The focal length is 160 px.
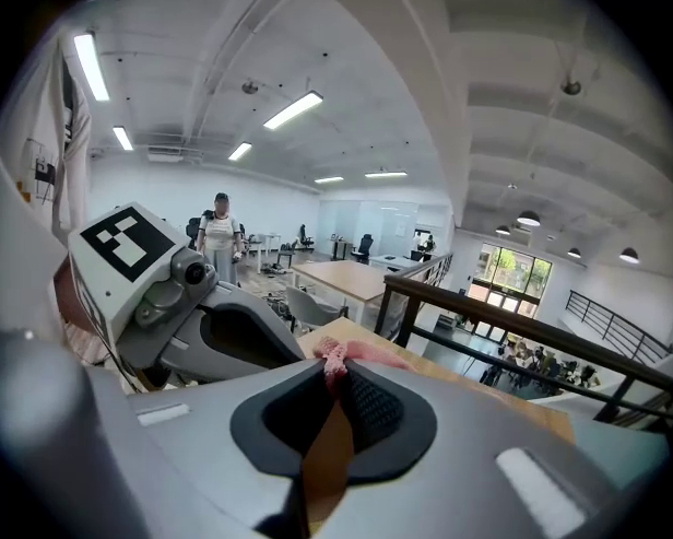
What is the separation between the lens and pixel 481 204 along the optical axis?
517.9 cm

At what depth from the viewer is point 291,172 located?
5966mm

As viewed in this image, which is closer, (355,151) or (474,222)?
(355,151)

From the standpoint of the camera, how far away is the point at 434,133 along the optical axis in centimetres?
111.6

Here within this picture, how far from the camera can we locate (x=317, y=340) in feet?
2.241

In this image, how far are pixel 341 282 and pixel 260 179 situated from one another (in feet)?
20.063

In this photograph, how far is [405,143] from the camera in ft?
12.122

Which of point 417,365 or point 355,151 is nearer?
point 417,365

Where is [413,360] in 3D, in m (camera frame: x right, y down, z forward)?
(0.322, 0.377, 0.598)

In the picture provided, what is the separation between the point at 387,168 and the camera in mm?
5076

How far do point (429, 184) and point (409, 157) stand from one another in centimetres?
108.8

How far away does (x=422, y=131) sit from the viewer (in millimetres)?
2989

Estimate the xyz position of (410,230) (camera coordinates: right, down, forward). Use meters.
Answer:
(2.462, -1.328, 5.203)

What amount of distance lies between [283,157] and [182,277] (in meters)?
7.181

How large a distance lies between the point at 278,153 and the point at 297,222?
9.377ft

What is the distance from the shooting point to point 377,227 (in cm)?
578.6

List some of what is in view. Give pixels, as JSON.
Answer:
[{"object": "cloth", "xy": [355, 355]}, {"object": "person", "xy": [220, 242]}]

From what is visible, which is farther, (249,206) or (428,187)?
(249,206)
